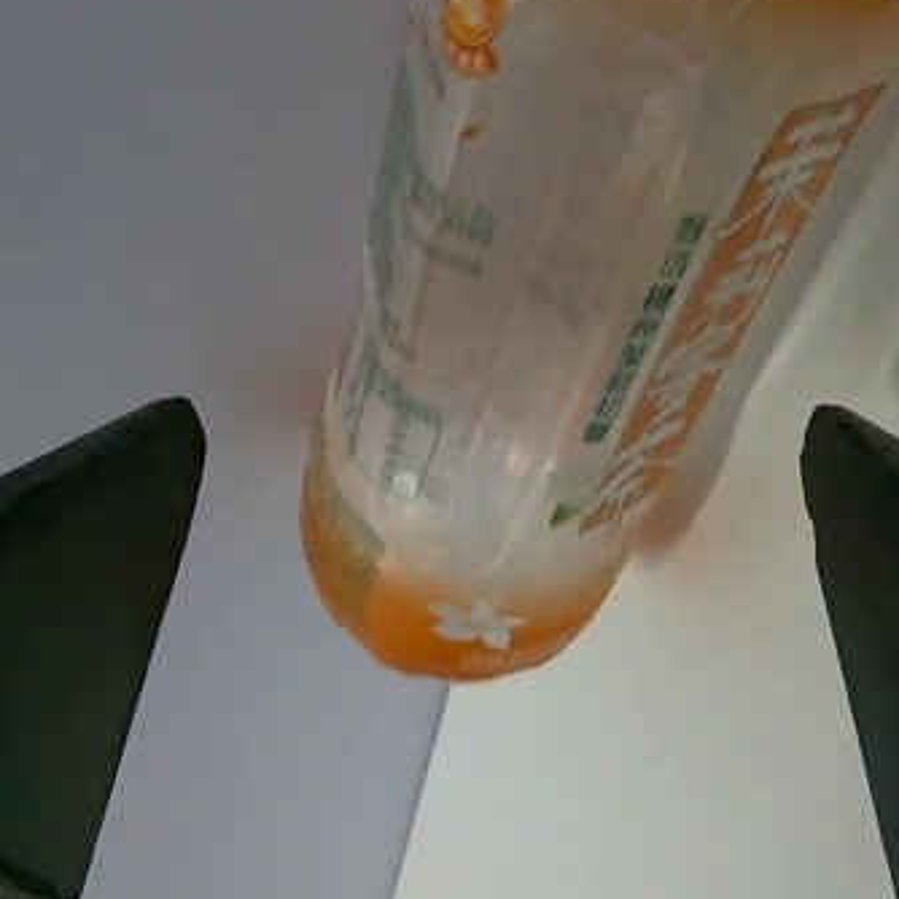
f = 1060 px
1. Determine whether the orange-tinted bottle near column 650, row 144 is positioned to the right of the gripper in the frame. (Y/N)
Y
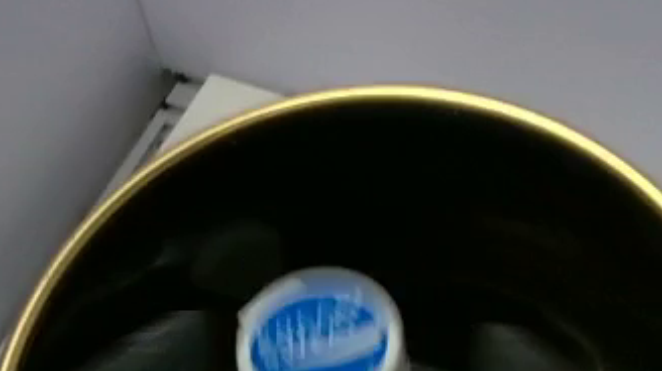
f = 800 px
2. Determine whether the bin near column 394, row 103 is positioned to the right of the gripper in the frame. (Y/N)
Y
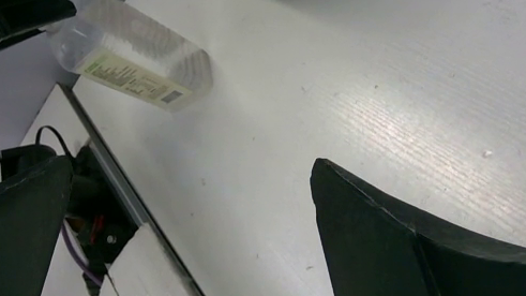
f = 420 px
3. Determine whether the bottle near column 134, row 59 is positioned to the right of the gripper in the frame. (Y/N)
N
